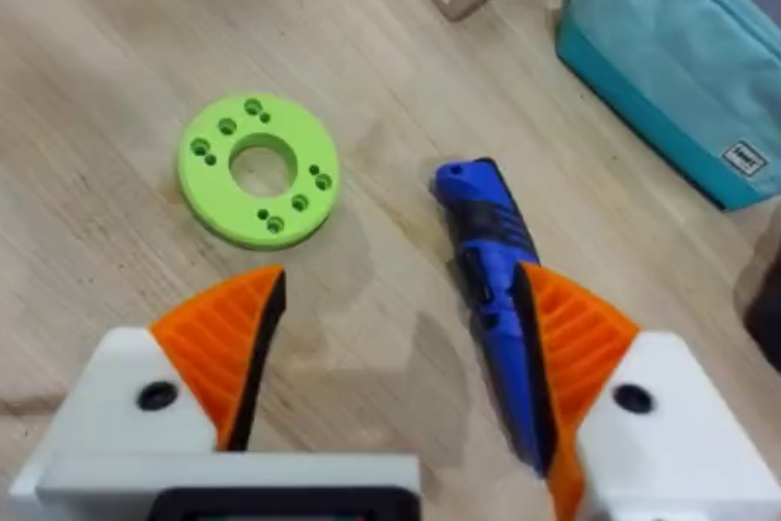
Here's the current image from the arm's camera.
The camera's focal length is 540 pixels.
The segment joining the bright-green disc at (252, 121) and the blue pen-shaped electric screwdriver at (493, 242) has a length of 15.6cm.
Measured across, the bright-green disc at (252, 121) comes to 8.7cm.
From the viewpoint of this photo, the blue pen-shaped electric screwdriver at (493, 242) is 32.3cm away.
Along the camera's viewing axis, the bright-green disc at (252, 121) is 30.1cm out.
